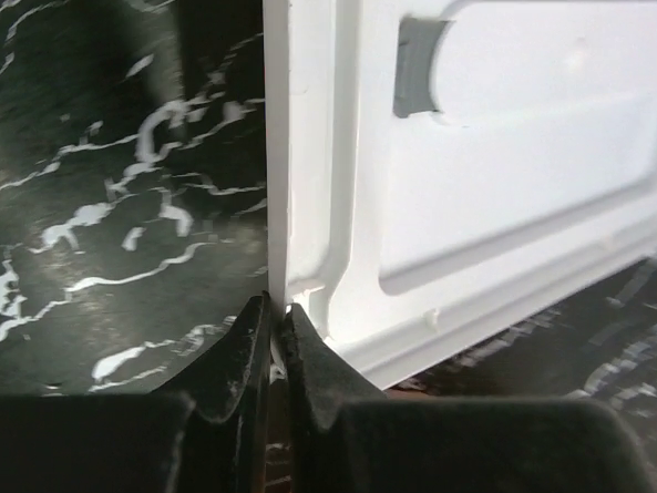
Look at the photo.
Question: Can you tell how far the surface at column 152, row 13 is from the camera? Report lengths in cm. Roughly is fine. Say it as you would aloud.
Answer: Sixteen centimetres

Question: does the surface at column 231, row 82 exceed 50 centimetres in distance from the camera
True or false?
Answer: False

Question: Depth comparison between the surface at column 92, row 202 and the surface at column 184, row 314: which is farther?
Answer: The surface at column 184, row 314

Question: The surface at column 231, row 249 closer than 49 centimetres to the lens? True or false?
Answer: True

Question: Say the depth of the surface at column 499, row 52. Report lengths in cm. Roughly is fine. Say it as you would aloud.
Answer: Twenty-one centimetres

